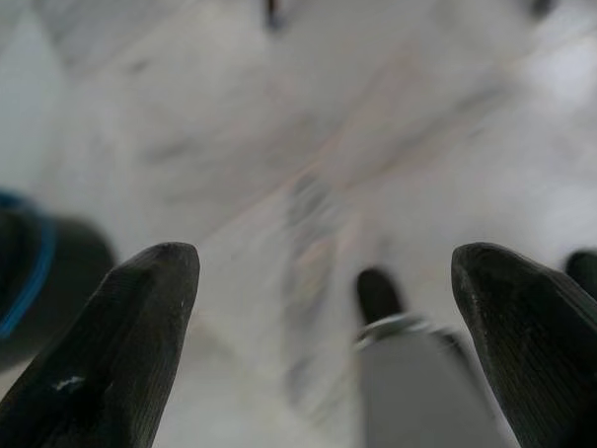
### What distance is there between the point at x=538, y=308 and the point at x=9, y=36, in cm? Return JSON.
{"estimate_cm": 110}

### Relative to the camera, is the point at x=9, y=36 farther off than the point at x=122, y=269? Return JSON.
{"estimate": true}

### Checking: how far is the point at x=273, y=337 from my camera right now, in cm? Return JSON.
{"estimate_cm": 67}

